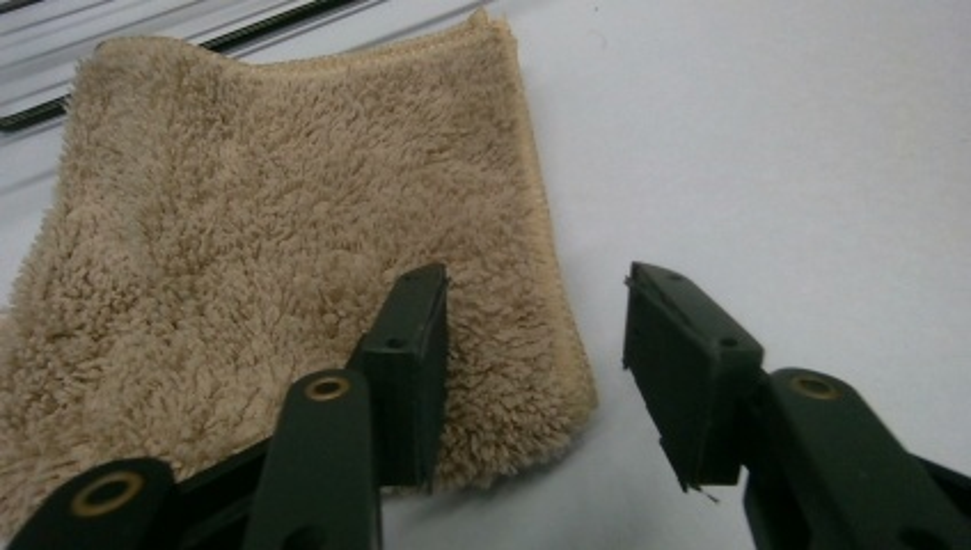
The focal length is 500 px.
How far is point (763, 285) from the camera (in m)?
0.134
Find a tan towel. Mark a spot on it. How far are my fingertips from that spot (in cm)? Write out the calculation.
Where the fingertips would meet: pixel (528, 308), depth ≈ 11.4 cm
Tan towel: pixel (269, 184), depth ≈ 11.9 cm
Ahead = object depth - fingertip depth = 11.9 - 11.4 = 0.5 cm
Right of the fingertips ≈ -6.2 cm
Down from the fingertips ≈ -2.9 cm
Total distance = √(ahead² + right² + down²) = √(0.5² + (-6.2)² + (-2.9)²) = 6.9 cm
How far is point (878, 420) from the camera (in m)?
0.060
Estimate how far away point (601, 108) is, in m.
0.163
